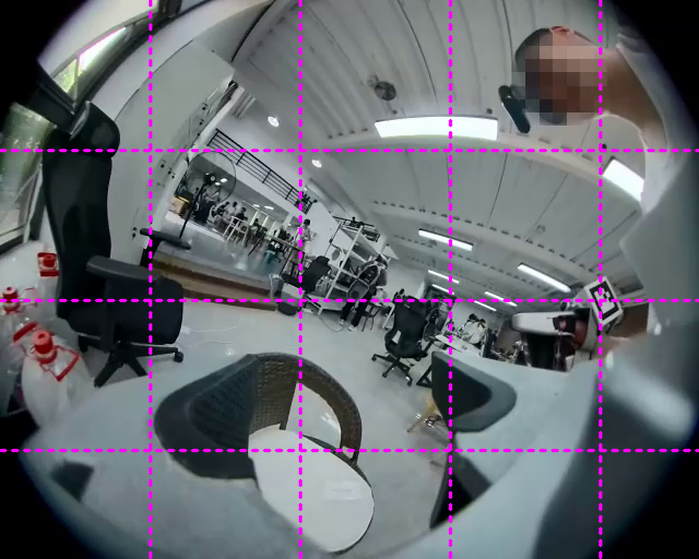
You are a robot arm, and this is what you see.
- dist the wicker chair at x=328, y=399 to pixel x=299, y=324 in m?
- about 1.91 metres
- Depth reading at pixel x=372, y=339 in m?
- about 3.23 metres
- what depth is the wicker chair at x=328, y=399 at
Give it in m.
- about 0.49 metres
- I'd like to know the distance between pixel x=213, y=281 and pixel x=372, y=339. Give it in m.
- about 2.95 metres
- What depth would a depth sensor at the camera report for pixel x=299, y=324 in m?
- about 2.27 metres
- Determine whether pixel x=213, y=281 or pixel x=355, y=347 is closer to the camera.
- pixel x=213, y=281
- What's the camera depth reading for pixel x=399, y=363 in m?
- about 2.11 metres
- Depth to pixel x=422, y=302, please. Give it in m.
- about 1.87 metres
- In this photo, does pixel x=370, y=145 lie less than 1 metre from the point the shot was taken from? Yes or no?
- no
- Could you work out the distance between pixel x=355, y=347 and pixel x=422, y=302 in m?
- about 1.24 metres
